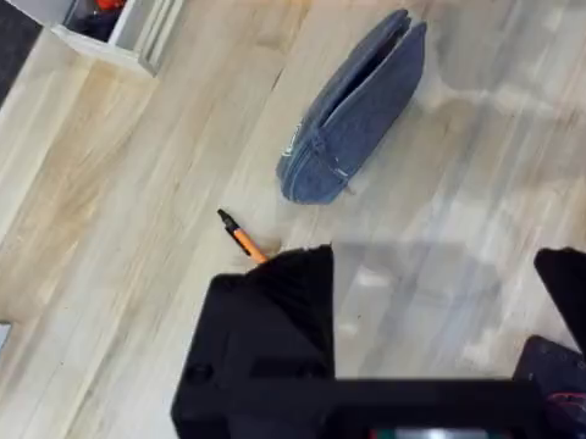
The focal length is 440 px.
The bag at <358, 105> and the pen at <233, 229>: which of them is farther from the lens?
pen
